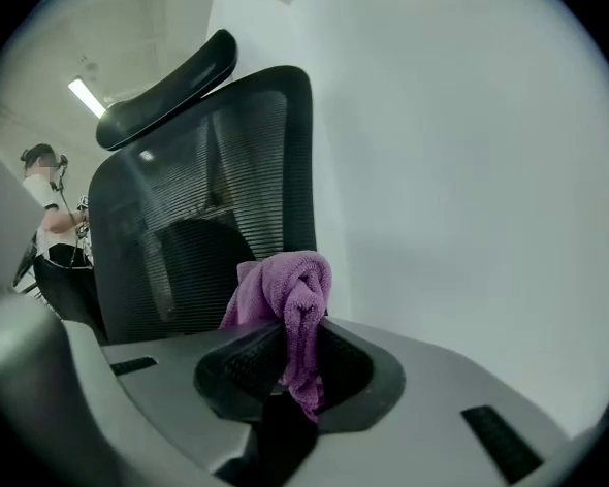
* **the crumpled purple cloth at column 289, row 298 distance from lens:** 0.094 m
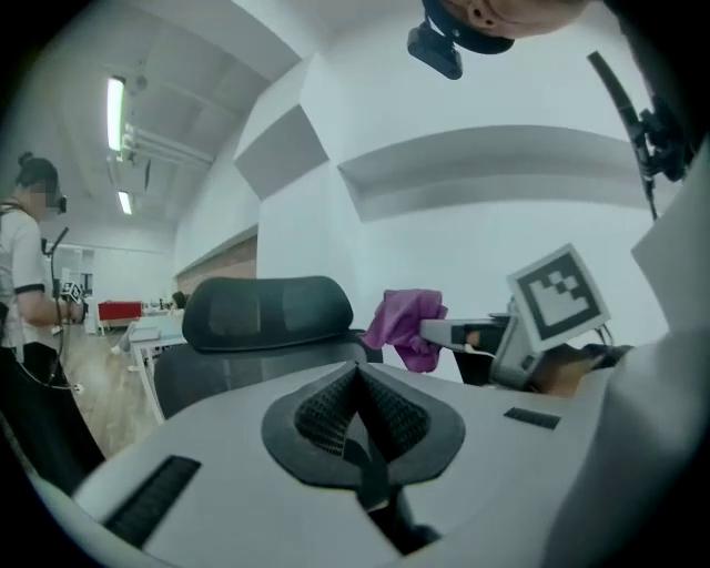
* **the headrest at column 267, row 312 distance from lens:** 0.378 m
